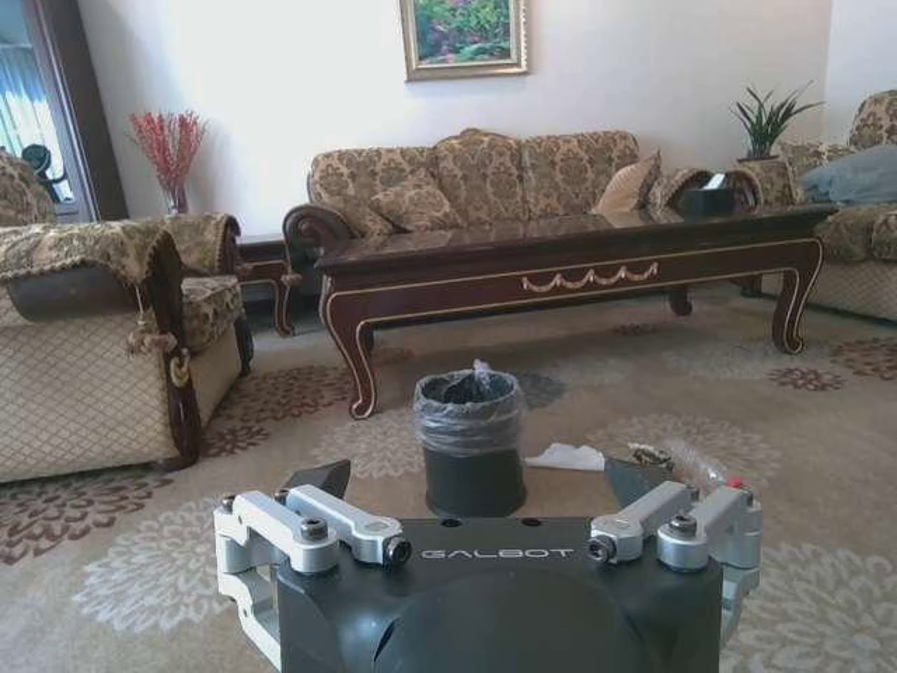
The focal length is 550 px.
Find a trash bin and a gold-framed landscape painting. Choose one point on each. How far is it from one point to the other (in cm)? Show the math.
Trash bin: at (468, 412), depth ≈ 108.4 cm
Gold-framed landscape painting: at (456, 38), depth ≈ 341.1 cm
Gap across the image ≈ 203.6 cm
Depth gap = 341.1 − 108.4 = 232.7 cm
Straight-line distance = √(gap across the image² + depth gap²) = √(203.6² + 232.7²) = 309.2 cm
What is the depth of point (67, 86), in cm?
281.5
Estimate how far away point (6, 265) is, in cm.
115.5
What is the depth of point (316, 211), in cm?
266.7
